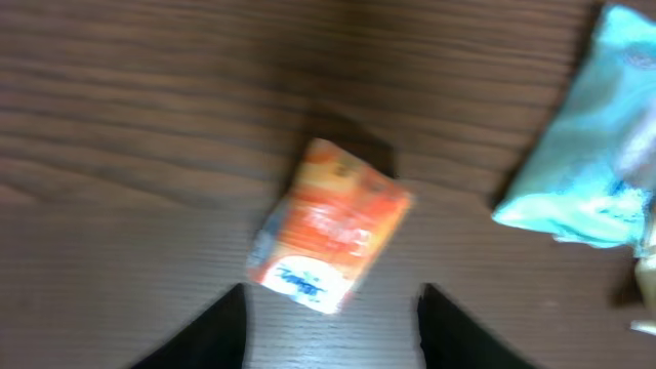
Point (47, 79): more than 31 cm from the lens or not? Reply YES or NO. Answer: NO
